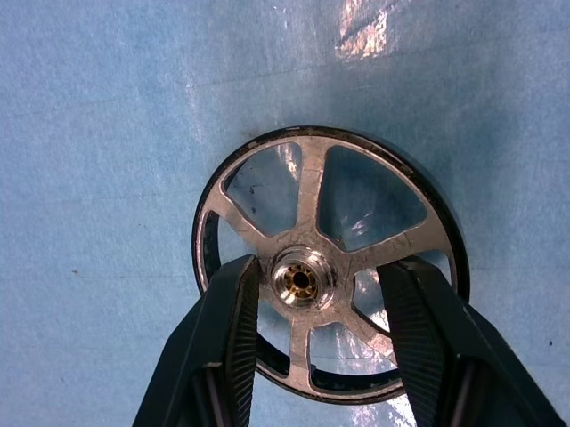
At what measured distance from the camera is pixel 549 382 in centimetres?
11.7

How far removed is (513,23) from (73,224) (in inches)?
6.32

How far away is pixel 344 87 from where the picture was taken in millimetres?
100

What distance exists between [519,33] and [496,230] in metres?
0.053

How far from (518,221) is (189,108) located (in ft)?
0.347

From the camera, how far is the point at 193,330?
0.231 feet

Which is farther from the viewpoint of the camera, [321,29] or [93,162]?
[93,162]

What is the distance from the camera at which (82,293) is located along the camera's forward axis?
152 millimetres

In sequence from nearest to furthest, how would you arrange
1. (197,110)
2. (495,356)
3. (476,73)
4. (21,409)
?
1. (495,356)
2. (476,73)
3. (197,110)
4. (21,409)

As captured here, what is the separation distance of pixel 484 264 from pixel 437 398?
0.054 metres

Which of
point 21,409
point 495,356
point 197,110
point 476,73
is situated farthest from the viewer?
point 21,409

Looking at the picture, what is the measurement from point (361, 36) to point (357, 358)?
103 millimetres

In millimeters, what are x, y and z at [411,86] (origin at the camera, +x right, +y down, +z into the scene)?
(34, -36, 96)

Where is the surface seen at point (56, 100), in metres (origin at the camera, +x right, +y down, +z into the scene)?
(-0.082, -0.042, 0.123)

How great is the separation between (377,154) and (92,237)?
11.5 centimetres

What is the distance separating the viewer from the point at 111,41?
0.111 meters

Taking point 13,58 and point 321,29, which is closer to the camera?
point 321,29

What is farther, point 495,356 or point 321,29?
point 321,29

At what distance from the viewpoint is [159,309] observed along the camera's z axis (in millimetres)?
146

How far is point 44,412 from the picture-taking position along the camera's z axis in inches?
7.61

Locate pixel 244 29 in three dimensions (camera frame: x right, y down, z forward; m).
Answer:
(-0.012, -0.055, 0.101)

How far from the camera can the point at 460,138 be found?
9.6 cm

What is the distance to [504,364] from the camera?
0.063 metres
